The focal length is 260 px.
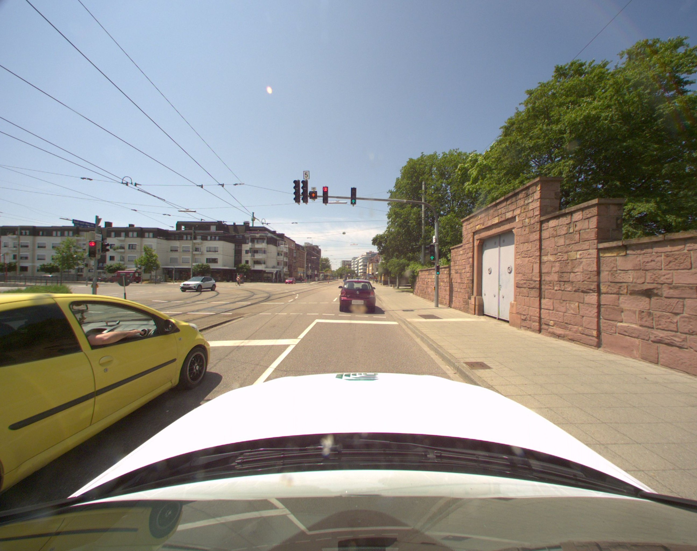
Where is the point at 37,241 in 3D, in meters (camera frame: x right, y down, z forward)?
(-74.17, -7.48, 61.19)

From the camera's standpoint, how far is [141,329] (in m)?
2.84

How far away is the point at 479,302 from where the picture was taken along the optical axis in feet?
32.6

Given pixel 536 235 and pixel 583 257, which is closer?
pixel 583 257

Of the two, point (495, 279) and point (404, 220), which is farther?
point (404, 220)

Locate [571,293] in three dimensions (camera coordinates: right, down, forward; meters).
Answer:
(4.63, 0.40, 5.55)

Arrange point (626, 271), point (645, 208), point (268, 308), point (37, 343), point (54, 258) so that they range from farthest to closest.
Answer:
point (54, 258), point (268, 308), point (645, 208), point (626, 271), point (37, 343)

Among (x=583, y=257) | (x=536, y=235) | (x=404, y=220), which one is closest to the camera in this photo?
(x=583, y=257)

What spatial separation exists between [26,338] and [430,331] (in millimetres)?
6890

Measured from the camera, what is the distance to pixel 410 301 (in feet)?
53.7

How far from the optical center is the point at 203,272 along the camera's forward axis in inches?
2330

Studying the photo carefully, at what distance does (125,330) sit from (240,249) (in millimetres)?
72675

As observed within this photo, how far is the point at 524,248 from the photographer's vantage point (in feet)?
23.3

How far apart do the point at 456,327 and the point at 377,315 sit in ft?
12.4

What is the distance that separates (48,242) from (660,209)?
97.4 m

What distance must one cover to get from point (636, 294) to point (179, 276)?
75.9m

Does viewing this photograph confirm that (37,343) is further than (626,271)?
No

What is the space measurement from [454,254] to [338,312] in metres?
6.13

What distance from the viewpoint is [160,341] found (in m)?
3.06

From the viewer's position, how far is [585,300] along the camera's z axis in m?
5.20

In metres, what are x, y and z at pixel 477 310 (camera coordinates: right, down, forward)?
(4.75, 1.38, 9.97)

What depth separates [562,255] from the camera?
19.0ft

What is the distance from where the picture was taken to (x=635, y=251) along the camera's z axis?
4325 mm
